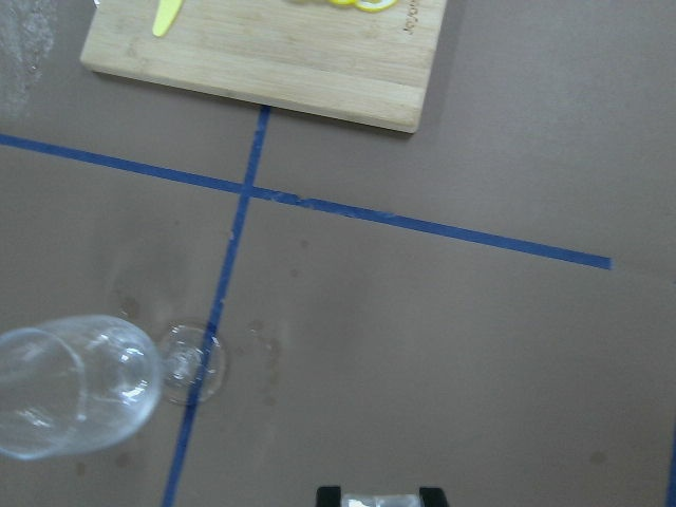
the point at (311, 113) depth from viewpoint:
0.458 m
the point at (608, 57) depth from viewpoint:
0.438 m
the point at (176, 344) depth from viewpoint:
0.437 m
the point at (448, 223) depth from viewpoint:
0.430 m
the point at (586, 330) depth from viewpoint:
0.405 m
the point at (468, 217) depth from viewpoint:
0.429 m
